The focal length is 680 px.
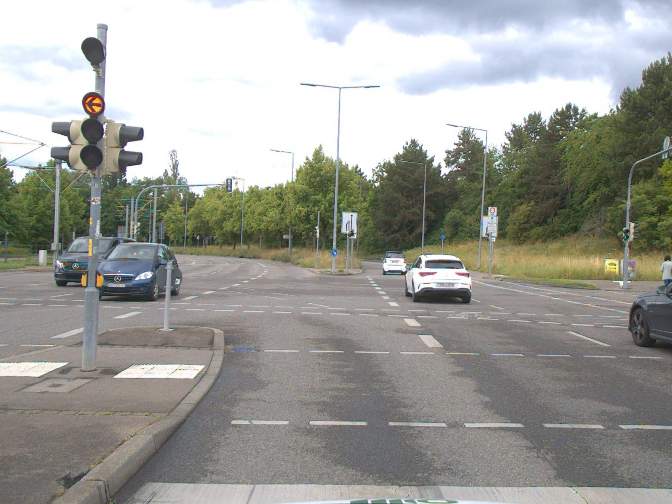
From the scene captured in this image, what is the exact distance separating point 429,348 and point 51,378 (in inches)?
213

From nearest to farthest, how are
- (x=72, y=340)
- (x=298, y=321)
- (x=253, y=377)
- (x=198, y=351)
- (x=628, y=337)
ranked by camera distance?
(x=253, y=377)
(x=198, y=351)
(x=72, y=340)
(x=628, y=337)
(x=298, y=321)

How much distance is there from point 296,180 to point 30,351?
63.0 metres

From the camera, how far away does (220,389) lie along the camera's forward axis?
288 inches

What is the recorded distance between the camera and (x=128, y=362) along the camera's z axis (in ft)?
28.6

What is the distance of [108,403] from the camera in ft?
21.6

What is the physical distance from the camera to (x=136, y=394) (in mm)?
6950

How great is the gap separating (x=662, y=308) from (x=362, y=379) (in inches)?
214

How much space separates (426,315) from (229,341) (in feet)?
21.3

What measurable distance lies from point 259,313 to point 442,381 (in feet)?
27.5

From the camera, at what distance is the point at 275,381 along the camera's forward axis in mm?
7842

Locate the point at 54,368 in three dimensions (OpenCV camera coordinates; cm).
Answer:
(-335, 132, 828)

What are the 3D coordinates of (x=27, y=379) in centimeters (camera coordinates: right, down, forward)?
(-335, 132, 757)

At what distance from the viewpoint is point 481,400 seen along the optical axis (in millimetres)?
6941

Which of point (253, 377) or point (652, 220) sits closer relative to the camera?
point (253, 377)

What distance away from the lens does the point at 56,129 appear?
311 inches

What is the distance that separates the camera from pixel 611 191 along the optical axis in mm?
59947

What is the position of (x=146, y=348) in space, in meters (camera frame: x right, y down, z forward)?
(-2.79, 1.36, 10.18)

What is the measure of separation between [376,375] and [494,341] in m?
3.79

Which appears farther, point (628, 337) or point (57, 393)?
point (628, 337)

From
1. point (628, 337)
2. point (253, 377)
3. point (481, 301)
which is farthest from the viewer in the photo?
point (481, 301)

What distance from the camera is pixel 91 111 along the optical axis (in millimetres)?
7745
